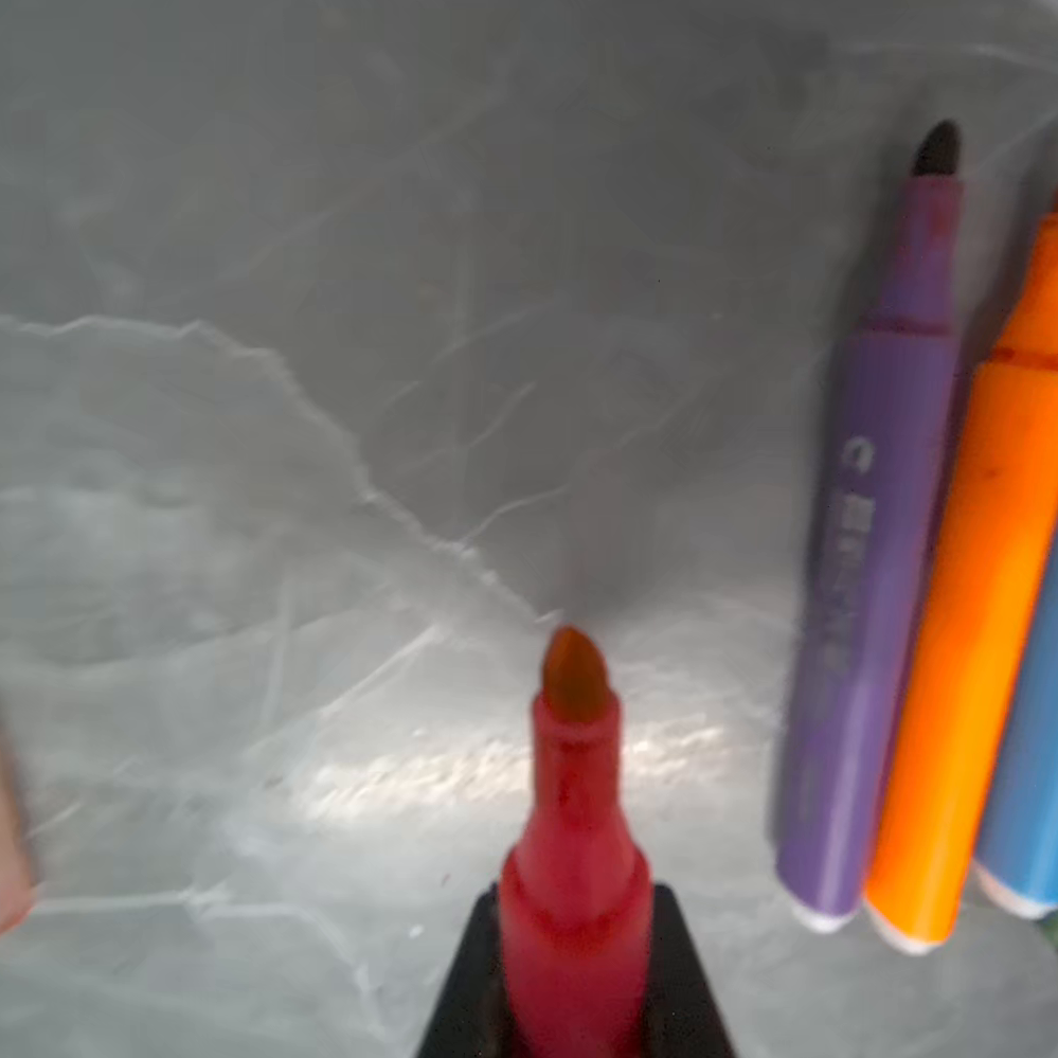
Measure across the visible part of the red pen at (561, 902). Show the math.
Real size ≈ 1.5 cm
Edge pixels: (498, 902), (652, 902)
Apparent size = 652 - 498 = 154 px
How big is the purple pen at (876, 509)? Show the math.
Real size ≈ 12.4 cm
Edge pixels: (817, 930), (930, 132)
Apparent size = sqrt((930 - 817)^2 + (930 - 132)^2) = 806 px
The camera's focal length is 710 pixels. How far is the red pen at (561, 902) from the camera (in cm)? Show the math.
Distance from the camera = focal length * real size / apparent size = 710 * 1.5 / 154 = 6.9 cm
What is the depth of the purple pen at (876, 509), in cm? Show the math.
Distance from the camera = focal length * real size / apparent size = 710 * 12.4 / 806 = 10.9 cm
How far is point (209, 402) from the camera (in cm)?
11.7
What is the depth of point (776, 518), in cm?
12.2
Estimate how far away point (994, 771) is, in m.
0.124
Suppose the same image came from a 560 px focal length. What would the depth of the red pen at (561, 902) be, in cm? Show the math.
Distance from the camera = focal length * real size / apparent size = 560 * 1.5 / 154 = 5.5 cm
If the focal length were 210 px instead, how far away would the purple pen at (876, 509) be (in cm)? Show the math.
Distance from the camera = focal length * real size / apparent size = 210 * 12.4 / 806 = 3.2 cm
